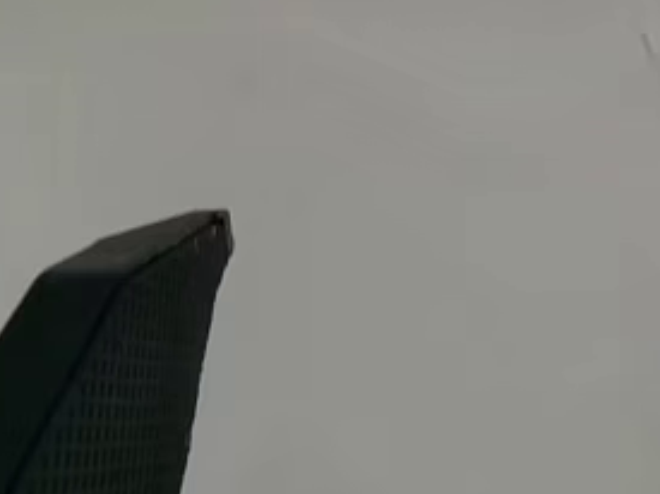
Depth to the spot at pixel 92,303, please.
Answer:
approx. 75mm
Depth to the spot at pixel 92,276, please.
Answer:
approx. 79mm
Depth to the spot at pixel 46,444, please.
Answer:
approx. 66mm
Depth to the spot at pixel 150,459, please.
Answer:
approx. 83mm
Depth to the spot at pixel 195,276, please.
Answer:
approx. 96mm
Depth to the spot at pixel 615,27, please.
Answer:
approx. 245mm
